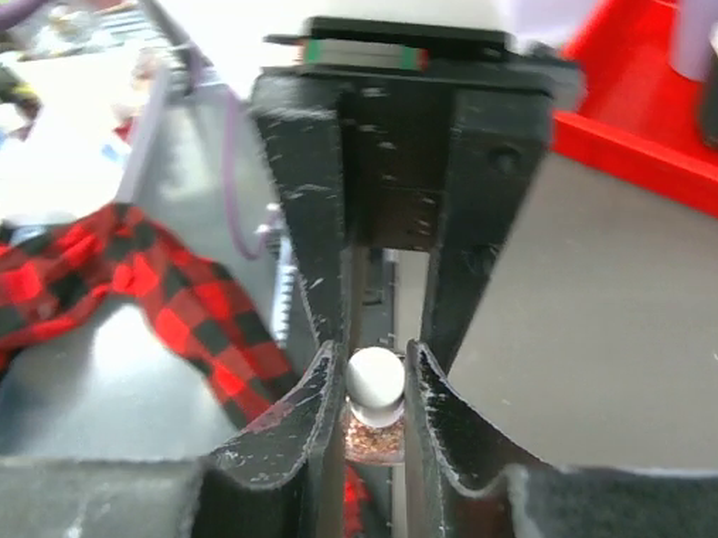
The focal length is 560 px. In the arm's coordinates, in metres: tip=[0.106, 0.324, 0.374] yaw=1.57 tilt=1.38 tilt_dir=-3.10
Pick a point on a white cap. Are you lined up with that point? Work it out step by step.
White cap: at (375, 374)
Where the gripper would land if it went straight down: (462, 508)
Error right in the picture ≈ 0.002 m
Error up in the picture ≈ -0.010 m, ignoring height (the point only appears above the landing spot because of the viewpoint)
Picture right, in the arm's axes = (cos(yaw), sin(yaw)) = (cos(1.57), sin(1.57)) = (0.001, 1.000)
Picture up, in the arm's axes = (-sin(yaw), cos(yaw)) = (-1.000, 0.001)
Move = error right × picture right + error up × picture up = 0.002 × (0.001, 1.000) + (-0.010) × (-1.000, 0.001) = (0.010, 0.002) m
Goal = tip + move = (0.106, 0.324) + (0.010, 0.002) = (0.116, 0.326) m
Distance to move = √(0.010² + 0.002²) = 0.010 m
Lined up (within 0.02 m)? 0.010 < 0.02, so yes
